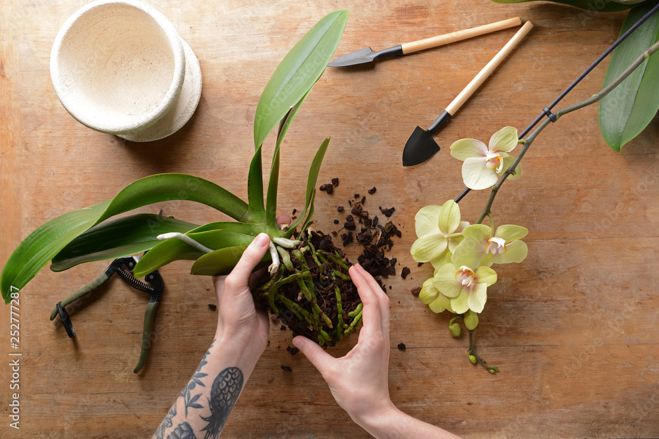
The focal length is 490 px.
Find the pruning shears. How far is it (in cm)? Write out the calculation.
Location: (132, 281)
Edges: (58, 302), (161, 295)
Size in pixels = √((161 - 58)² + (302 - 295)²) = 103 px
True size ≈ 12.5 cm
Distance from the camera = focal length × true size / size in pixels = 490 × 12.5 / 103 = 59.5 cm
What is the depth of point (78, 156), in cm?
61.2
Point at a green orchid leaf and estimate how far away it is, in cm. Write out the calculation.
Location: (176, 192)
Edges: (116, 195), (246, 204)
Size in pixels = √((246 - 116)² + (204 - 195)²) = 130 px
True size ≈ 11.8 cm
Distance from the camera = focal length × true size / size in pixels = 490 × 11.8 / 130 = 44.5 cm
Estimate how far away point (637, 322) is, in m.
0.607
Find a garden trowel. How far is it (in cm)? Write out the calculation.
Location: (420, 44)
Edges: (327, 65), (521, 20)
Size in pixels = √((521 - 327)² + (65 - 20)²) = 199 px
True size ≈ 24.0 cm
Distance from the camera = focal length × true size / size in pixels = 490 × 24.0 / 199 = 59.1 cm
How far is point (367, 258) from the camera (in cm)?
59.7
